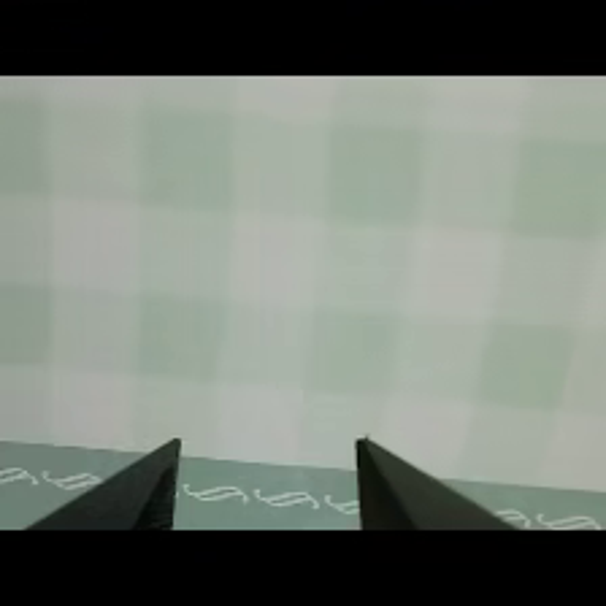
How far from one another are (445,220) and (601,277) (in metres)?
0.075

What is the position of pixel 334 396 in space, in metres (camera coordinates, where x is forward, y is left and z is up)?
(0.293, -0.034, -0.028)

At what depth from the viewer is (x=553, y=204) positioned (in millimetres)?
266

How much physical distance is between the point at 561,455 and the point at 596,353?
53 millimetres

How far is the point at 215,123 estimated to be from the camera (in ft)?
0.851

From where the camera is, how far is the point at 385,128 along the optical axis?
0.259 meters

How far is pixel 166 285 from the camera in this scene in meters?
0.280

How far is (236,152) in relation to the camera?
0.263 m

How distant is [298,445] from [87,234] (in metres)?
0.139

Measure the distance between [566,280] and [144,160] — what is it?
0.629 feet

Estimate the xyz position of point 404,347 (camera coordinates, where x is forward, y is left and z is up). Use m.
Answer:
(0.285, -0.065, -0.005)

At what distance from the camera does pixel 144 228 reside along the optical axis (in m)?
0.273

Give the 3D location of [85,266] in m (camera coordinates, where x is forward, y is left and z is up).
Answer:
(0.279, 0.080, 0.032)

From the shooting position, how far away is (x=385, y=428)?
29.7 centimetres

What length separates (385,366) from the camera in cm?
28.8

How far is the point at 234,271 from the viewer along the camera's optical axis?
277 mm

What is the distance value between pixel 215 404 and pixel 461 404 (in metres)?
0.116

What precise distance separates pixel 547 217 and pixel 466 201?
36mm
